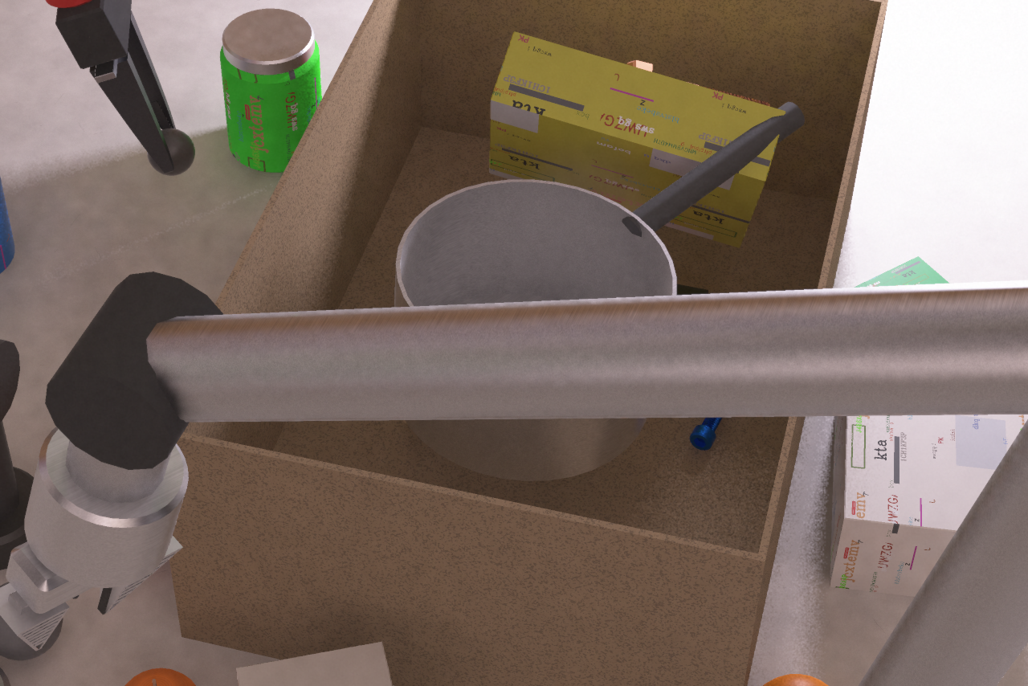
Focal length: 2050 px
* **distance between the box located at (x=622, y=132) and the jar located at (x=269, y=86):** 0.36 meters
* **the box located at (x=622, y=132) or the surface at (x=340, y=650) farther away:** the box located at (x=622, y=132)
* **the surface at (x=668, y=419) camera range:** 1.62 meters
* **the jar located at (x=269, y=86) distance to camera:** 1.75 meters
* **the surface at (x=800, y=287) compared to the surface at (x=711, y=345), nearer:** the surface at (x=711, y=345)
